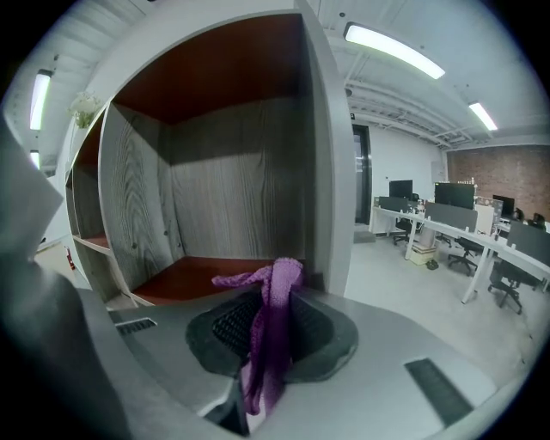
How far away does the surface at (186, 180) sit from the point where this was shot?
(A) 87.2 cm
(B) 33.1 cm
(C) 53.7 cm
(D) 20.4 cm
D

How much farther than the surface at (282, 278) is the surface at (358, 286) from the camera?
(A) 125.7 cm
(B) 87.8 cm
A

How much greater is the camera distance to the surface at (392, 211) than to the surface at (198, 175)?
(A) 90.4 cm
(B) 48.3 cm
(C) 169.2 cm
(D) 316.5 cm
C

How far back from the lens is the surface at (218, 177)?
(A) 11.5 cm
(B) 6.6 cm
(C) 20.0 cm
C

